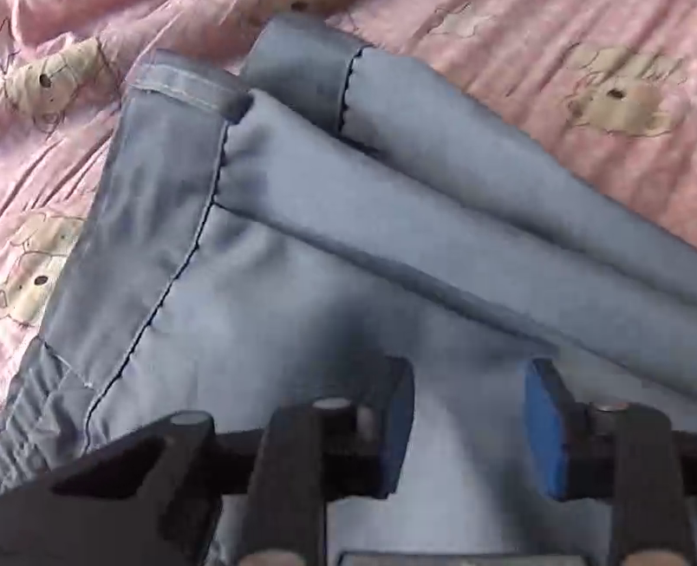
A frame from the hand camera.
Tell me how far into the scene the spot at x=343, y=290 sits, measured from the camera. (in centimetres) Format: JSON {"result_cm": 19.8}
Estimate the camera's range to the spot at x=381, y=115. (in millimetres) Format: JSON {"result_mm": 204}
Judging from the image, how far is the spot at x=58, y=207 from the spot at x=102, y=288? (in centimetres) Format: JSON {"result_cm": 8.5}
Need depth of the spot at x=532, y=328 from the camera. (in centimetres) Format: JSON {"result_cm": 17.6}
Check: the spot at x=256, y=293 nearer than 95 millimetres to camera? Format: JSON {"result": false}
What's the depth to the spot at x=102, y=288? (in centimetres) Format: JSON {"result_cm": 22.0}
